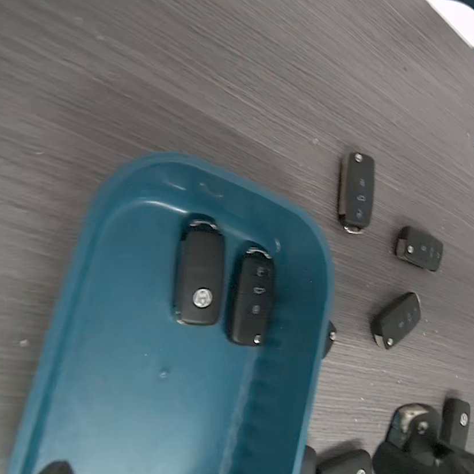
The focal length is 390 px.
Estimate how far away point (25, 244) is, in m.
0.23
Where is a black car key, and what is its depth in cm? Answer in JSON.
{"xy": [198, 282], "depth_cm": 26.5}
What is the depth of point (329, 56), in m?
0.36
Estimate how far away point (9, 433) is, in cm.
22.5
